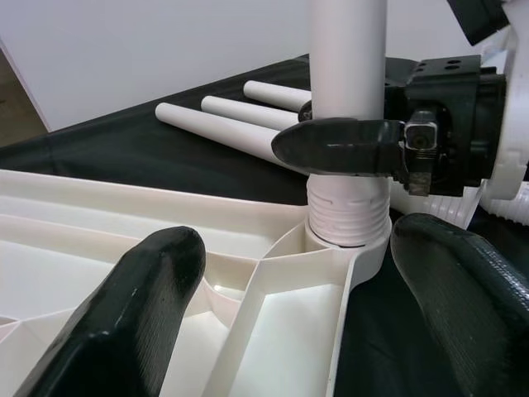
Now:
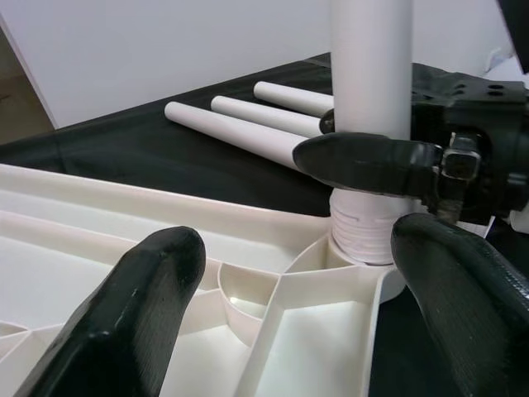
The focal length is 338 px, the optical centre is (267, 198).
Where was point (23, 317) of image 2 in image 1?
[18, 310]
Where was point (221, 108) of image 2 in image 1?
[211, 108]
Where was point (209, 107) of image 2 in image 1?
[199, 107]
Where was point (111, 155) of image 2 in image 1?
[104, 156]
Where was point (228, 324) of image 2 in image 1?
[212, 310]
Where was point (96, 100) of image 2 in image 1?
[89, 103]
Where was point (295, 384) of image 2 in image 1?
[274, 362]
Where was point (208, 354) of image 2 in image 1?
[193, 338]
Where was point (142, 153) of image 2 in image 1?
[133, 153]
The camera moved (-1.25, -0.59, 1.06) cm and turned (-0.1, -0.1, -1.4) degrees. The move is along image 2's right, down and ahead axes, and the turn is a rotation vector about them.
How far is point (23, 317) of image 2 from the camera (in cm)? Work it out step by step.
Match in image 1: (18, 310)
Lens distortion: small
Corrected for the turn = (18, 310) rotated by (0.1, 0.1, 1.4) degrees = (16, 303)
Shift in y = 303 − 317 = -14 px
Pixels from centre = 303 − 198 = 105 px
Depth = (focal length × move down − pixels from centre × move ahead) ÷ shift = (338 × (-0.59) − 105 × 1.06) ÷ (-14) = (-199.42 − 111.3) ÷ (-14) = -310.72 ÷ (-14) = 22.2 cm
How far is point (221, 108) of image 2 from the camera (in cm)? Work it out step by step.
Match in image 1: (211, 108)
Lens distortion: small
Corrected for the turn = (211, 108) rotated by (0.1, 0.1, 1.4) degrees = (214, 106)
Shift in x = 214 − 221 = -7 px, too small to triangulate
Estimated depth ≈ 43.9 cm
